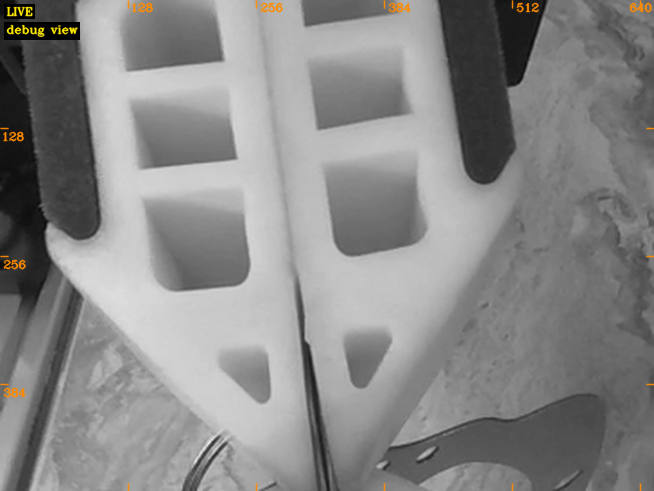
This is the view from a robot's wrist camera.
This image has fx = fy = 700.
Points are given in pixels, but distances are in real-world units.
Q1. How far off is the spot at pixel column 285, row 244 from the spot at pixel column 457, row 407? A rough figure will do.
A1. around 24cm

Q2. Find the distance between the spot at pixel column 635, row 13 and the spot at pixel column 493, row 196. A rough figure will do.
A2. around 55cm

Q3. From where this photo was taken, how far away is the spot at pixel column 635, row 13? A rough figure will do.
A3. around 54cm

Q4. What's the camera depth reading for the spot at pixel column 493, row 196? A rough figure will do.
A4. around 7cm

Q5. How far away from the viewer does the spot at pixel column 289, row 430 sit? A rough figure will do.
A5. around 7cm

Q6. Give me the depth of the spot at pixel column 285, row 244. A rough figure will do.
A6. around 7cm

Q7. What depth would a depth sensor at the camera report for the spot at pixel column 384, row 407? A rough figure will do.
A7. around 7cm

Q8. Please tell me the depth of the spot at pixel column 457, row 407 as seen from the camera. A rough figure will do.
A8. around 30cm

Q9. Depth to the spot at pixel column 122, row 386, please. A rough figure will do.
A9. around 30cm

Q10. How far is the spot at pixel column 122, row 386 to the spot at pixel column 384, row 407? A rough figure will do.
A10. around 25cm

